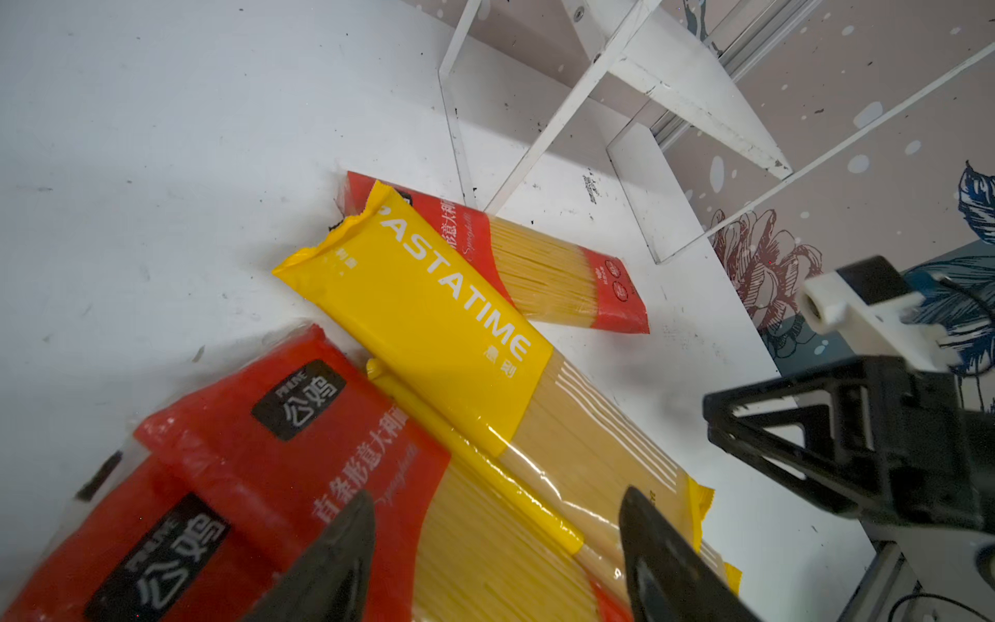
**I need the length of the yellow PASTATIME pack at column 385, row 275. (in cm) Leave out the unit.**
14.2

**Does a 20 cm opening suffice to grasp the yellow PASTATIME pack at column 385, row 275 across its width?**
Yes.

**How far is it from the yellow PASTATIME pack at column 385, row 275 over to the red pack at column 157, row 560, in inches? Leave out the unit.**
5.2

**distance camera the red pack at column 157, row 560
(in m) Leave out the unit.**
0.118

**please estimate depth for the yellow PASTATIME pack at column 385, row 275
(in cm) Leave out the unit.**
19.3

